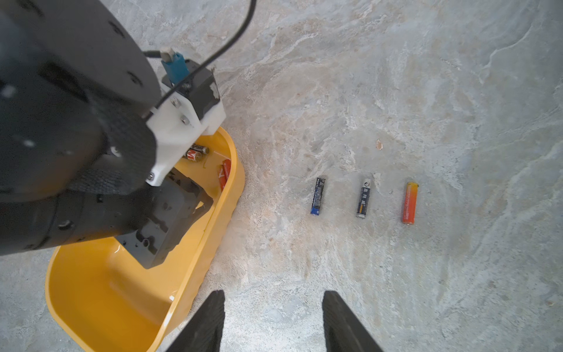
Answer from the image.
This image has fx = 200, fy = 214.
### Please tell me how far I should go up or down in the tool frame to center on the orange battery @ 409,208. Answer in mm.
Down: 28 millimeters.

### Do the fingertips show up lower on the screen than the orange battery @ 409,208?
Yes.

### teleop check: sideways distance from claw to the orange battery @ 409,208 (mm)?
Right: 146 millimeters.

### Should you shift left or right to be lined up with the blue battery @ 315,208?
Right.

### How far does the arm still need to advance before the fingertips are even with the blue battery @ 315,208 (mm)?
136 millimeters.

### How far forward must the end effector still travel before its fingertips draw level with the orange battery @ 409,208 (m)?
0.12 meters.

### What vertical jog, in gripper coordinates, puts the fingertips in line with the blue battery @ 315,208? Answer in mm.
Down: 39 millimeters.

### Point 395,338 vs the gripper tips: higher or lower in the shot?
Lower.

